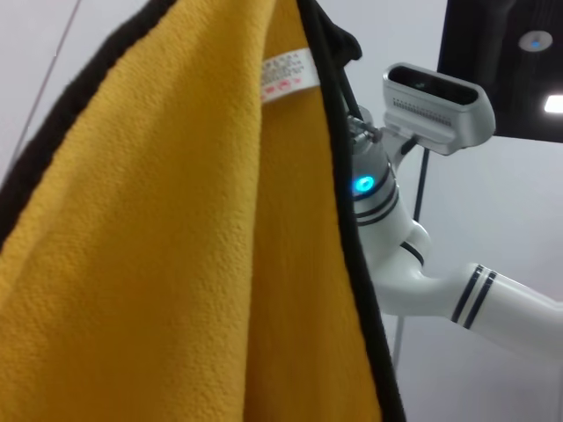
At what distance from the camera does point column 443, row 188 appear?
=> ~5ft.
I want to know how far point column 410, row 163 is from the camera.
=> ~3ft.
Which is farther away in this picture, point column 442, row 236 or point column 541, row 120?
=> Point column 541, row 120.
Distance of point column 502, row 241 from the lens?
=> ~4ft.
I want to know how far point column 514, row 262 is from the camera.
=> ~4ft.
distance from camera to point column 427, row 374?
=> ~4ft.
